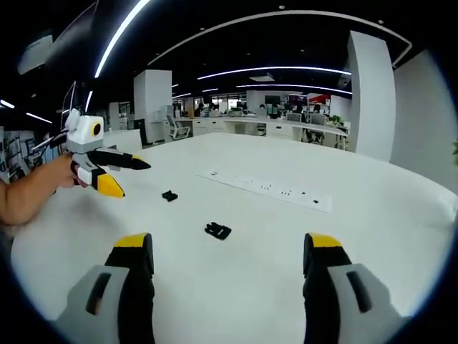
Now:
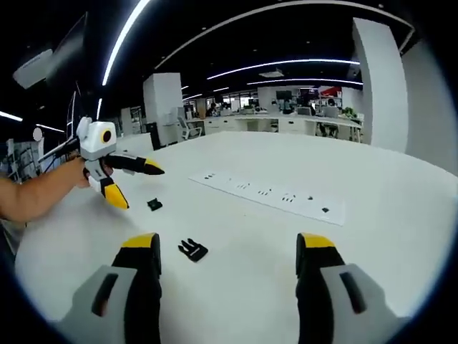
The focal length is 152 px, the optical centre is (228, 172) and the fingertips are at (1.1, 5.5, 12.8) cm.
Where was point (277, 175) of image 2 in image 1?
[274, 174]
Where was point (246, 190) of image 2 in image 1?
[250, 185]
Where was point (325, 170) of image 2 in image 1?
[314, 172]
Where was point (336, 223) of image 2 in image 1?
[324, 211]
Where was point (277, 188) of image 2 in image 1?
[276, 184]
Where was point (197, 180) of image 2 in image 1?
[204, 176]
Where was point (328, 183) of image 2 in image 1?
[317, 182]
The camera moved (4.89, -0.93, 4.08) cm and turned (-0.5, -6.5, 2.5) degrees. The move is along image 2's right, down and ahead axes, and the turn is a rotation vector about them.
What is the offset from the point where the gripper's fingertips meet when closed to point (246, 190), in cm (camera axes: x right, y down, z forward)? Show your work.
Match in image 1: (250, 185)
Lens distortion: small
With the camera's turn undone = (250, 185) rotated by (0.5, 6.5, -2.5) degrees = (268, 183)
Parallax in x = 268 - 246 = 22 px
Pixels from centre = 268 - 228 = 40 px
Depth = (focal length * move right - pixels from centre * move ahead) / parallax = (152 * 4.89 - 40 * 4.08) / 22 = (743.28 - 163.2) / 22 = 580.08 / 22 = 26.4 cm
Right of the camera = (x - centre x) * depth / focal length = (246 - 228) * 26.4 / 152 = 3.1 cm
Down from the camera = (y - centre y) * depth / focal length = (190 - 172) * 26.4 / 152 = 3.1 cm
Offset = (right, down, depth) - fingertips = (3.1, 3.1, 26.4) - (1.1, 5.5, 12.8) = (2.0, -2.4, 13.6) cm
Between the fingers? no
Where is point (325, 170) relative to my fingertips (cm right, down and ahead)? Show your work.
Match in image 1: (314, 172)
Lens distortion: too large to triangulate
Depth by eye ≈ 29.1 cm
Right of the camera ≈ 21.7 cm
Down from the camera ≈ -0.4 cm
Offset = (right, down, depth) - fingertips = (21.7, -0.4, 29.1) - (1.1, 5.5, 12.8) = (20.6, -5.9, 16.3) cm
Between the fingers? no
